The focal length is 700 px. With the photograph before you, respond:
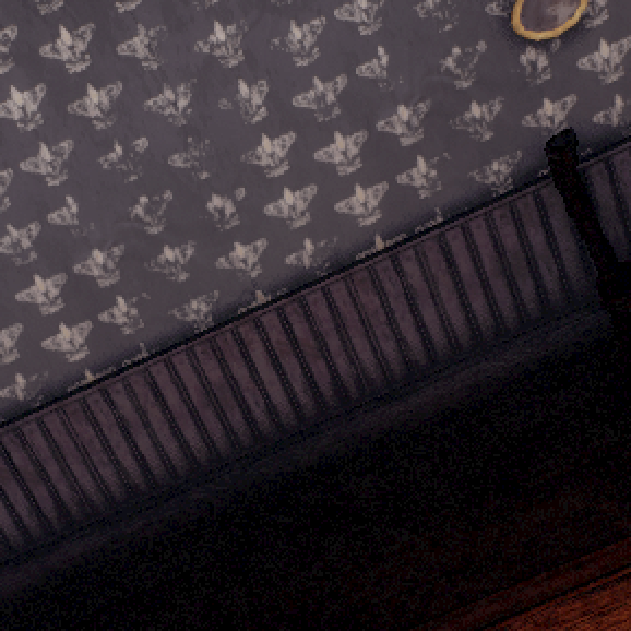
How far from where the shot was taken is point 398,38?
4.23m

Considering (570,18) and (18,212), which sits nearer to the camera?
(18,212)

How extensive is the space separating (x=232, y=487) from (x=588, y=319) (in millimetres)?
2375

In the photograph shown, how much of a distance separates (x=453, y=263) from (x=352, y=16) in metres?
1.55

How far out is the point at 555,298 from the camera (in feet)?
15.3

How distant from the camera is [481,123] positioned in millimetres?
4410

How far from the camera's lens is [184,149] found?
4.13 meters

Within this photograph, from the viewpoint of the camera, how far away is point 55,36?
3888 mm

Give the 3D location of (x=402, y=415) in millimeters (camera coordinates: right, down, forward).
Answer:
(495, 602, 4195)

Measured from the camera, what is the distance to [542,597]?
7.86 ft

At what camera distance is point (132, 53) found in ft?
13.1

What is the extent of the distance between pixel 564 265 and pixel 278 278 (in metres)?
1.78

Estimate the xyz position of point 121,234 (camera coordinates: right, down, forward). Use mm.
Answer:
(-1187, -485, 4153)

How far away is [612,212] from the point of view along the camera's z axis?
4.62 m

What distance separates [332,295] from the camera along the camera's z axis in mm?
4416

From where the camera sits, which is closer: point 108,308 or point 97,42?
point 97,42

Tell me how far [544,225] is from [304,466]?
2.09 metres

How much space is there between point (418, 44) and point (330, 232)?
116 centimetres

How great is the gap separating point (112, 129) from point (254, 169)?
0.86 metres

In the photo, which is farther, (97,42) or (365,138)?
(365,138)

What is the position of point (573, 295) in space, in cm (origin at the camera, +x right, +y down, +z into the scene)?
(159, -11, 468)
